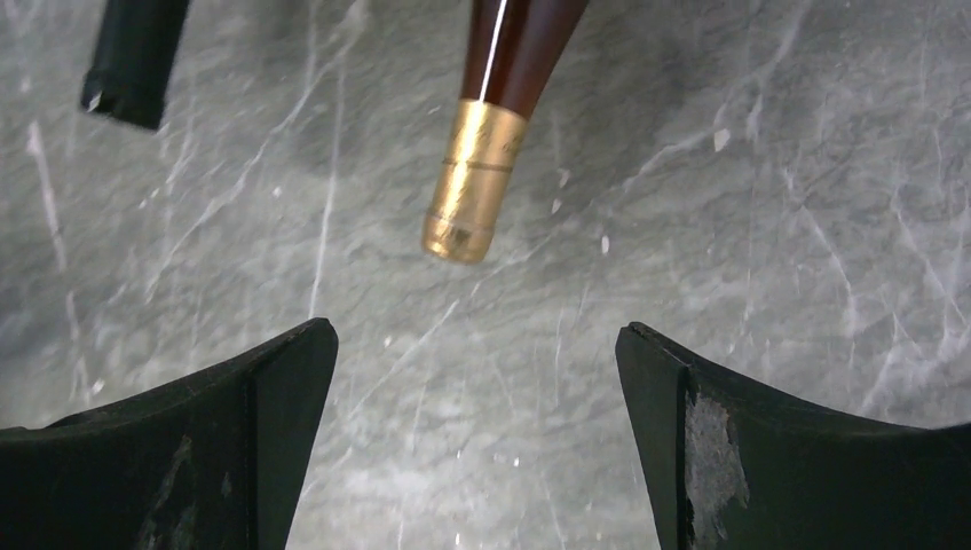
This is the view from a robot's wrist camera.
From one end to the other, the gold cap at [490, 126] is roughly 0.061 metres.
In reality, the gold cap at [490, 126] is 0.026 metres wide.
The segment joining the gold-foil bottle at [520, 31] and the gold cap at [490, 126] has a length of 0.035 metres.
